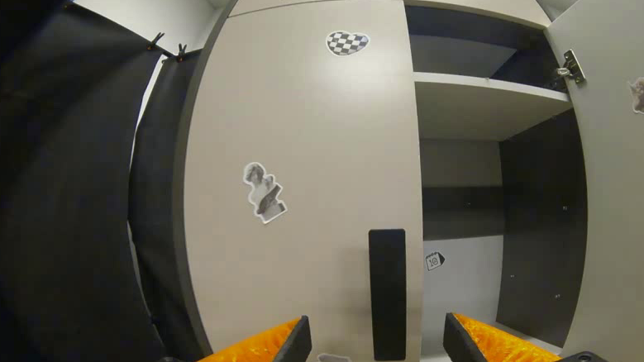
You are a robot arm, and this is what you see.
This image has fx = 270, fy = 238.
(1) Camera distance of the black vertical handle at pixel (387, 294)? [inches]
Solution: 7.8 inches
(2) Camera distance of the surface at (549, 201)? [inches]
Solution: 11.5 inches
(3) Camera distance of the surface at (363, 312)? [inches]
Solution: 8.6 inches
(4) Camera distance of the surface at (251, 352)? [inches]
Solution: 3.9 inches
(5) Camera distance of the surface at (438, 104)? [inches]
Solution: 12.4 inches
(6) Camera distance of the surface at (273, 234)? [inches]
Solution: 9.4 inches
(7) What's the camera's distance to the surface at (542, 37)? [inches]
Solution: 9.5 inches
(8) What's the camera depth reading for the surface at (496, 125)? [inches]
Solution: 14.5 inches
